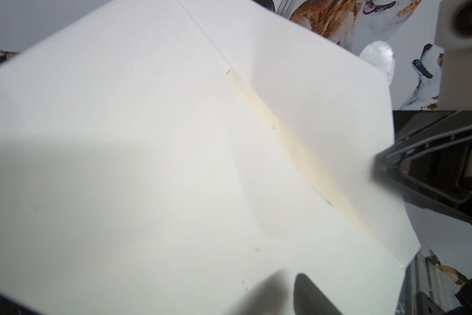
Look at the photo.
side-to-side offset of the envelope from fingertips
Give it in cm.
left by 2.3
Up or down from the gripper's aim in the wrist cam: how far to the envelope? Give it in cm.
up by 5.5
